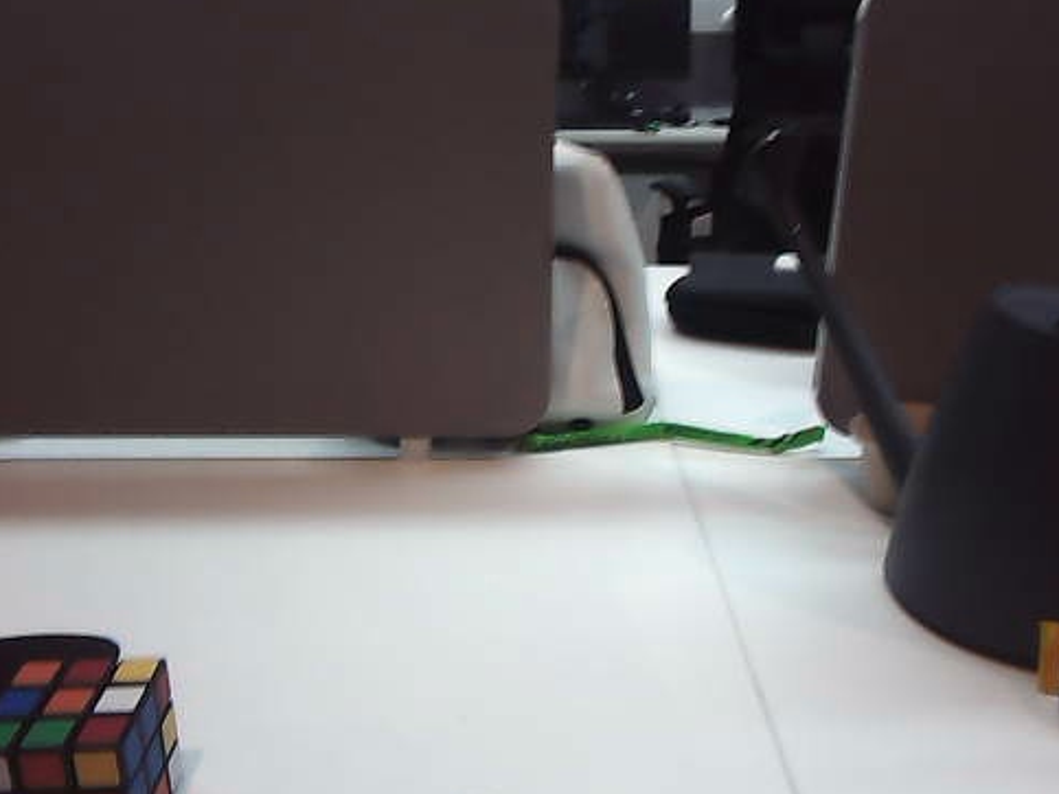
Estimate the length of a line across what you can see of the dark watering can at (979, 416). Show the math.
Physical size ≈ 18.6 cm
Endpoints: (890, 592), (1043, 290)
Size in the image = √((1043 − 890)² + (592 − 290)²) = 339 px
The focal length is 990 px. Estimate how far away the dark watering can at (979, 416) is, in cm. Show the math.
Distance from the camera = focal length × physical size / size in the image = 990 × 18.6 / 339 = 54.3 cm
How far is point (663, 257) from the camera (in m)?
3.48
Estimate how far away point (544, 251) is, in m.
0.69
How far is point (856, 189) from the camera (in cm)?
69.0
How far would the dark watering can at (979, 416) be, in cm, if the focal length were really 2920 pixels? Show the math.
Distance from the camera = focal length × physical size / size in the image = 2920 × 18.6 / 339 = 160.2 cm
